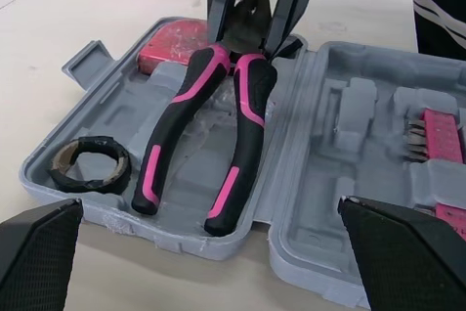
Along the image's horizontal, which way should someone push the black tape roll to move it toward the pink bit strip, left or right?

right

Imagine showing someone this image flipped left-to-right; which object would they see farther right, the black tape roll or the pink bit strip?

the black tape roll

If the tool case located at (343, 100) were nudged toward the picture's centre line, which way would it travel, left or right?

left

